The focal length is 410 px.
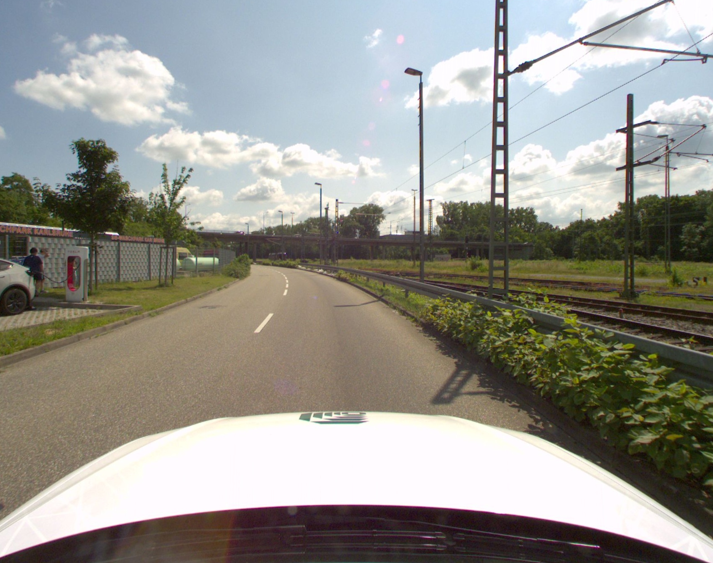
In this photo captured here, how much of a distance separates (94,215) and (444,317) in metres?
12.9

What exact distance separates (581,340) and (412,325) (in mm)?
5155

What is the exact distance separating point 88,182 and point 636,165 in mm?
21730

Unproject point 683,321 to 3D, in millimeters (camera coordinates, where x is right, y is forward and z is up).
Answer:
(8942, 12050, -1043)

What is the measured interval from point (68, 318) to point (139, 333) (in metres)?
2.00

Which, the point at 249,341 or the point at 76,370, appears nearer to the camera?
the point at 76,370

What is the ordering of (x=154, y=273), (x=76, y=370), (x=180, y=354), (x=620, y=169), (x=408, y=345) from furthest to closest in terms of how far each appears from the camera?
(x=154, y=273), (x=620, y=169), (x=408, y=345), (x=180, y=354), (x=76, y=370)

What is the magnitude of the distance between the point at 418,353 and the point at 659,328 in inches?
278

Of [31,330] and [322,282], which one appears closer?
[31,330]

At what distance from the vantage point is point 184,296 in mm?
15464

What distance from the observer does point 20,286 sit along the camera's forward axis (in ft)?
34.7

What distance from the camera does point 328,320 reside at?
10133mm

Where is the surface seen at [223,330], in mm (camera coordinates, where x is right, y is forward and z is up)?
(-2928, 8826, -1056)

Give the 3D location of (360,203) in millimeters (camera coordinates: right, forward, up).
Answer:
(249, 40784, 7782)

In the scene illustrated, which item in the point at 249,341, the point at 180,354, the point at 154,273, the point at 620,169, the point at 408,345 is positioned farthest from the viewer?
the point at 154,273

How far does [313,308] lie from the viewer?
40.7ft

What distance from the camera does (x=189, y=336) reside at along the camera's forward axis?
7987 mm

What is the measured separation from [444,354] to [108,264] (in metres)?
18.6

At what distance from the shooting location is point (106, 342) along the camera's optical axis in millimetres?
7632

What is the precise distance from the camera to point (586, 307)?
49.4 feet

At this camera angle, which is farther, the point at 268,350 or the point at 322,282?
the point at 322,282

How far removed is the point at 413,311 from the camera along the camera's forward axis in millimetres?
10503

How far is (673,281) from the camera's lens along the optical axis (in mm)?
26671
